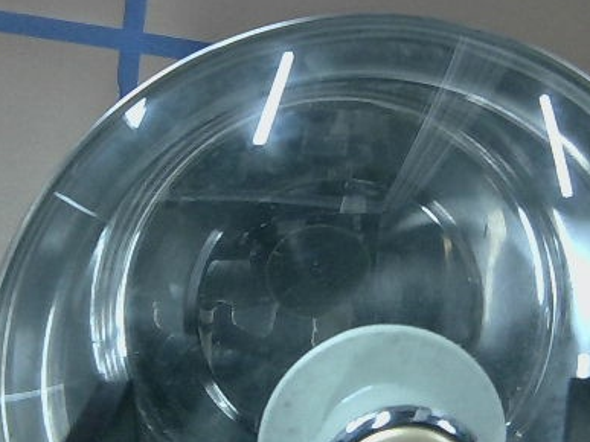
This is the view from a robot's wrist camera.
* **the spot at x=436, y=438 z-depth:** 0.17 m
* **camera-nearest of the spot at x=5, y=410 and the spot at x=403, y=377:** the spot at x=403, y=377
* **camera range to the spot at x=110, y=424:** 0.12 m
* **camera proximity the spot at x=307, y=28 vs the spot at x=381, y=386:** the spot at x=381, y=386
